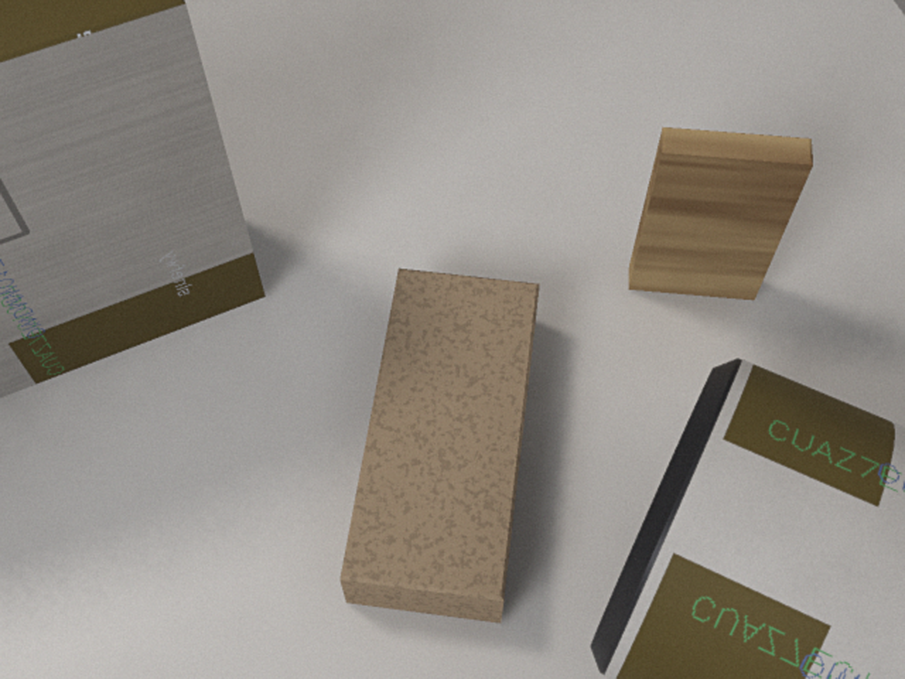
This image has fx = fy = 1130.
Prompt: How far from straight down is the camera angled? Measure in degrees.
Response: 30°

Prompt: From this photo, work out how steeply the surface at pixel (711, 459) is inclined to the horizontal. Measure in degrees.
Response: 5°

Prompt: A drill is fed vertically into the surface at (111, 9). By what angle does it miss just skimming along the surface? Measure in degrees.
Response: 90°

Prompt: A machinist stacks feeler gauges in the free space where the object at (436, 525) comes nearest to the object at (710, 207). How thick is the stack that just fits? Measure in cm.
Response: 2.8 cm

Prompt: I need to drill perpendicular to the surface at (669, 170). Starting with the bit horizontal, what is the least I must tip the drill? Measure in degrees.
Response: 0°

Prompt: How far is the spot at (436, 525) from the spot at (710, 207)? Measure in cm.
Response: 10.4 cm

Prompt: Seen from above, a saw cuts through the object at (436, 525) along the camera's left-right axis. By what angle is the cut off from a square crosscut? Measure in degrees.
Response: 8°

